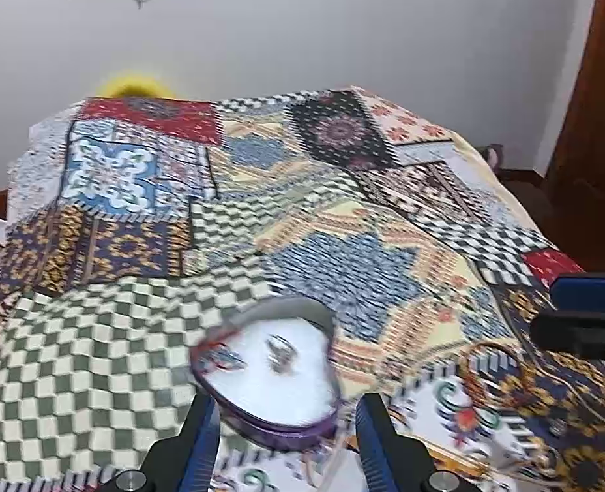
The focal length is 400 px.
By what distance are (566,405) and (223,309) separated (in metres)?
0.26

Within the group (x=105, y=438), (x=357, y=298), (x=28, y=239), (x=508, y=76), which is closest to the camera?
(x=105, y=438)

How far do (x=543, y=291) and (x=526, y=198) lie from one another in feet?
6.13

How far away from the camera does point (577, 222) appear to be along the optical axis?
1701mm

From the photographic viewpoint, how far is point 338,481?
200mm

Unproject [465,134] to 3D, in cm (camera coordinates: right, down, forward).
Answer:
(77.4, -55.6, 176.8)

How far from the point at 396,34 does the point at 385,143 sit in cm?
96.1

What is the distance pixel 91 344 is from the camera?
10.25 inches

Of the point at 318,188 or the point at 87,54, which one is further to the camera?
the point at 87,54

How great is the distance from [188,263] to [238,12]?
1.12 m

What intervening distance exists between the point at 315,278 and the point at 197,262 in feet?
0.43

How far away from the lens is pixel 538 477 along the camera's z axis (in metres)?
0.17

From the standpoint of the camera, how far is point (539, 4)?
1.40m

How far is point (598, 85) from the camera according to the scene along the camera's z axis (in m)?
1.48

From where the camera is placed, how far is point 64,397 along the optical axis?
225 millimetres

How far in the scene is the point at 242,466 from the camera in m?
0.21

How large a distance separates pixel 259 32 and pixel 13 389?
131.3 cm

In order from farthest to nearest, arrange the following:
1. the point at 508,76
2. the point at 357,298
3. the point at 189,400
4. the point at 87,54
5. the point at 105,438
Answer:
1. the point at 508,76
2. the point at 87,54
3. the point at 357,298
4. the point at 189,400
5. the point at 105,438

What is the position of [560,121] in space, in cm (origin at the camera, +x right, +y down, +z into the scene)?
(139.7, -73.0, 179.3)

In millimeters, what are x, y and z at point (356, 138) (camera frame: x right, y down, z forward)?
(98, -196, 706)

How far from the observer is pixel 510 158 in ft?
6.38

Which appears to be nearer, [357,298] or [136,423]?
[136,423]

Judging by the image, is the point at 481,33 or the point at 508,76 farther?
the point at 508,76
